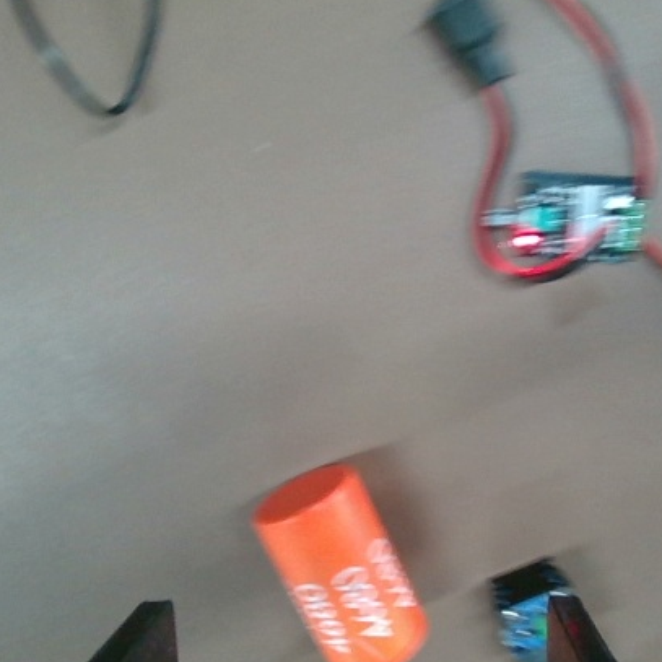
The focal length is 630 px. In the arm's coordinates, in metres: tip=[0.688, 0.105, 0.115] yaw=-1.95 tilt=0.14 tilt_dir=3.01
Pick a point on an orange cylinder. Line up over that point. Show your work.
Orange cylinder: pixel (319, 526)
Going straight down, the gripper lands at: (372, 452)
Gap right in the picture ~ -0.021 m
Gap up in the picture ~ -0.016 m
Picture right, in the arm's axes = (cos(yaw), sin(yaw)) = (cos(-1.95), sin(-1.95)) = (-0.370, -0.929)
Picture up, in the arm's axes = (-sin(yaw), cos(yaw)) = (0.929, -0.370)
Move = gap right * picture right + gap up * picture up = -0.021 * (-0.370, -0.929) + (-0.016) * (0.929, -0.370) = (-0.007, 0.025) m
New position = tip + move = (0.688, 0.105) + (-0.007, 0.025) = (0.681, 0.130) m
Length of the move = sqrt((-0.007)**2 + 0.025**2) = 0.026 m
Lined up already (within 0.02 m)? 0.026 >= 0.02, so no
